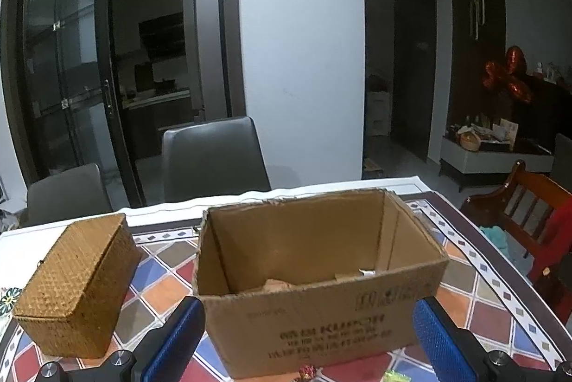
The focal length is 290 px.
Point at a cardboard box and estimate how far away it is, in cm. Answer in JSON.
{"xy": [316, 243], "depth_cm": 38.2}
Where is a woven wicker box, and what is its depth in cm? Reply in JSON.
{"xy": [89, 267], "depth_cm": 32.3}
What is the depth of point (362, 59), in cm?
123.1
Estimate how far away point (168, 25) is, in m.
2.490
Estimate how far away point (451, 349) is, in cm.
7.7
